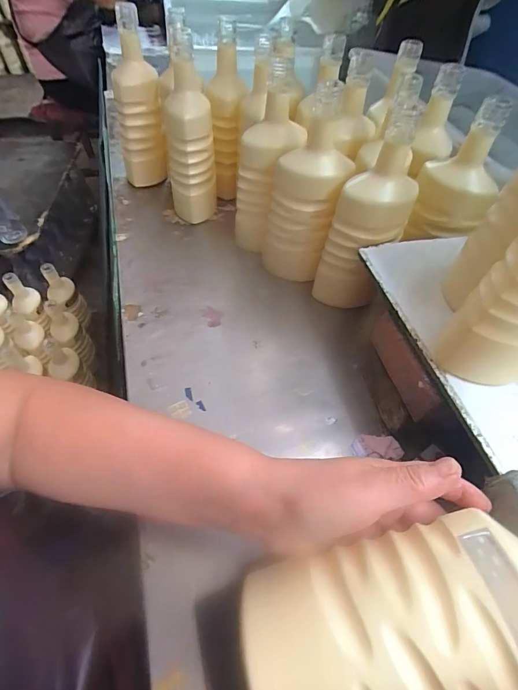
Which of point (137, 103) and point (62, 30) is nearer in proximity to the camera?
point (137, 103)

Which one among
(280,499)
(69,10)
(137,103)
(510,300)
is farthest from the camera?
(69,10)

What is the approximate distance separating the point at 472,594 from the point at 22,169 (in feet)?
4.902

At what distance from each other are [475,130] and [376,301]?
0.760ft

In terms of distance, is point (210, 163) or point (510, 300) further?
point (210, 163)

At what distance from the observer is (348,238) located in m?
0.465

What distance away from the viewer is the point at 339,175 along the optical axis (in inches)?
17.89

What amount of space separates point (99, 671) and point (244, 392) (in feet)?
0.911

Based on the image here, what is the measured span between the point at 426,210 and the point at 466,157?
0.072m

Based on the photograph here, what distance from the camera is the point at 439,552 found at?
22.8 cm

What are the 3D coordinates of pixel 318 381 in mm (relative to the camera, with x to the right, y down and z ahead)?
(75, 46, 471)

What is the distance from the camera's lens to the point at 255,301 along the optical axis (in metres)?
0.557

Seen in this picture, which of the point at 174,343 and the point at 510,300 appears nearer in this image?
the point at 510,300

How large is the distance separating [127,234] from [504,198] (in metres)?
0.524

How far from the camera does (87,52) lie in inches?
40.49

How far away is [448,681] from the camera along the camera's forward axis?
0.192 meters

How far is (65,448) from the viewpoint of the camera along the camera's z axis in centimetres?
26.9

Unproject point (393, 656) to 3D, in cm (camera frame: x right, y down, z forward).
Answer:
(7.2, 16.7, 19.8)

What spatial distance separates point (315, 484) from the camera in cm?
21.9

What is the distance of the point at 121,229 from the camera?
630mm

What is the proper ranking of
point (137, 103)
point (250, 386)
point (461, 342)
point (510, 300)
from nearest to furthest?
point (510, 300)
point (461, 342)
point (250, 386)
point (137, 103)

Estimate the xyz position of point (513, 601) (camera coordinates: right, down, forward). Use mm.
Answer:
(136, 137, 198)

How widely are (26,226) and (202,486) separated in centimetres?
105.5
